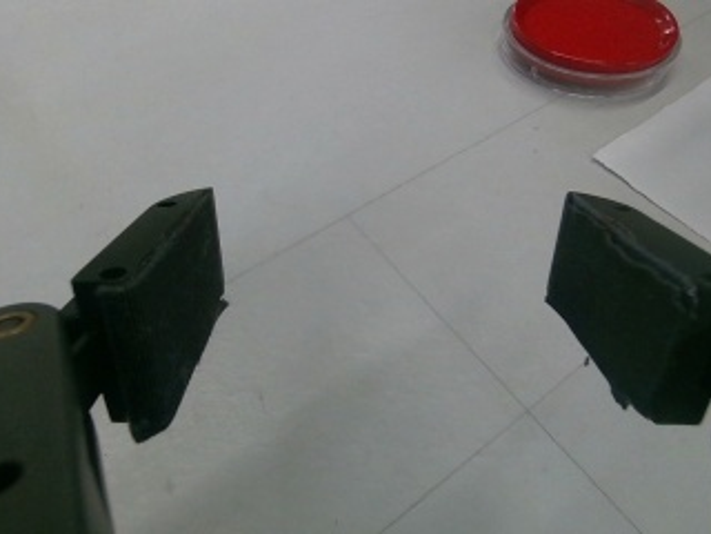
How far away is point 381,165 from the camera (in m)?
0.20

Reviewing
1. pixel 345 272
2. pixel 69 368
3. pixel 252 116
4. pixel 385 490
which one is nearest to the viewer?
pixel 69 368

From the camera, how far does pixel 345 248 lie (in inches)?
6.75

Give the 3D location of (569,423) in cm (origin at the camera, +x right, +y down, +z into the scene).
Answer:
(6.0, 4.4, 13.5)

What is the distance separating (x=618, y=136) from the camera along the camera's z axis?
201 millimetres

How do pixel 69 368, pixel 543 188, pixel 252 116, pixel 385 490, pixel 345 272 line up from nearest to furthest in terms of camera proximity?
pixel 69 368, pixel 385 490, pixel 345 272, pixel 543 188, pixel 252 116

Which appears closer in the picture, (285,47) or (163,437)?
(163,437)

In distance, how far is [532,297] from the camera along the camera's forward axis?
15.8 cm

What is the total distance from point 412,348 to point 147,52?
0.683 ft

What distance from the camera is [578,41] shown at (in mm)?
220

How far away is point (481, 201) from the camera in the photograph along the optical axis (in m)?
0.18

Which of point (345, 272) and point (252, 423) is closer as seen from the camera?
point (252, 423)

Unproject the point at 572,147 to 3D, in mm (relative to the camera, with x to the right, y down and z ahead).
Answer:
(89, -49, 198)

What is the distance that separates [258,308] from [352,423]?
49 mm

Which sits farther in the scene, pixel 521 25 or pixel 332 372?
pixel 521 25

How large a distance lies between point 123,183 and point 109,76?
0.258 ft

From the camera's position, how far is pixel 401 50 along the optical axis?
0.24 m

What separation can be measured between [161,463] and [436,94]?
0.604ft

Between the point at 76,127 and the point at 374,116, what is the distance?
133 mm

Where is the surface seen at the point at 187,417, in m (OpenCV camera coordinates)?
(-0.048, 0.043, 0.137)

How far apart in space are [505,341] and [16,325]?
0.414ft

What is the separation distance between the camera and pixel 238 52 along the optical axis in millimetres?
244

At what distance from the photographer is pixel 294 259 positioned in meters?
0.17
